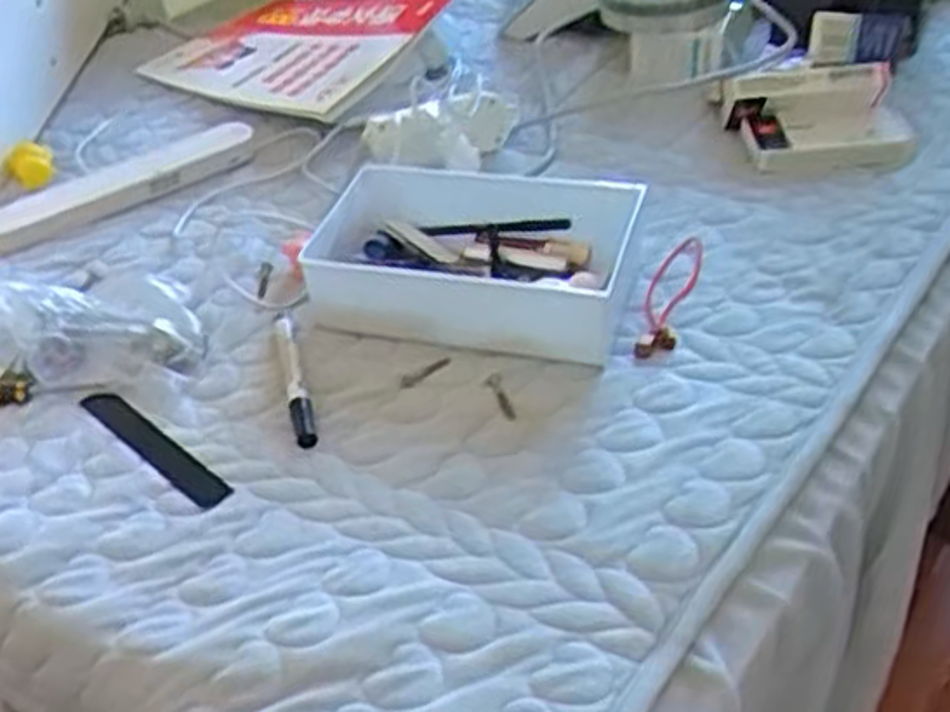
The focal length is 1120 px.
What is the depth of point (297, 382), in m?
0.758
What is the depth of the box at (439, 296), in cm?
82.0
